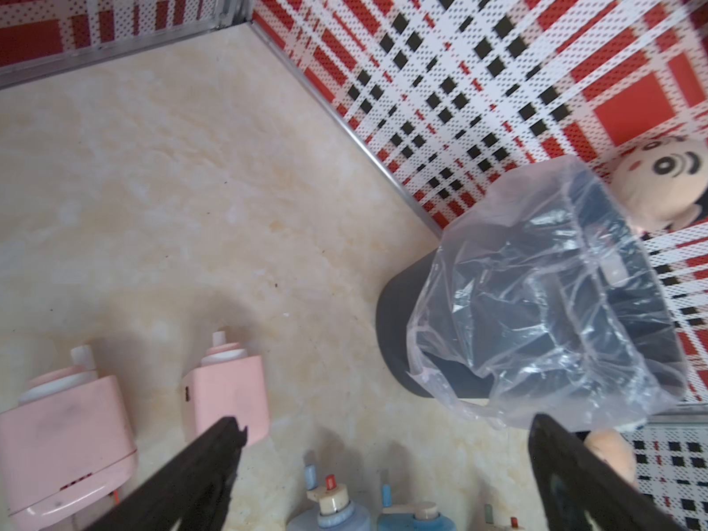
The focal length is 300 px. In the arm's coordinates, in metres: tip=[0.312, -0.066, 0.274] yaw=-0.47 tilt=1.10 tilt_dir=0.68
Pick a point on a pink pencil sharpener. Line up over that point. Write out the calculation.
Pink pencil sharpener: at (64, 439)
Spot straight below the gripper: (206, 432)
Offset right in the picture ~ -0.089 m
Offset up in the picture ~ -0.003 m
Picture right, in the arm's axes = (cos(yaw), sin(yaw)) = (cos(-0.47), sin(-0.47)) = (0.892, -0.453)
Picture up, in the arm's axes = (-sin(yaw), cos(yaw)) = (0.453, 0.892)
Move = offset right * picture right + offset up * picture up = -0.089 * (0.892, -0.453) + (-0.003) * (0.453, 0.892) = (-0.081, 0.038) m
Goal = tip + move = (0.312, -0.066) + (-0.081, 0.038) = (0.231, -0.028) m
Distance to move = sqrt((-0.081)**2 + 0.038**2) = 0.089 m
Lined up already (within 0.02 m)? 0.089 >= 0.02, so no
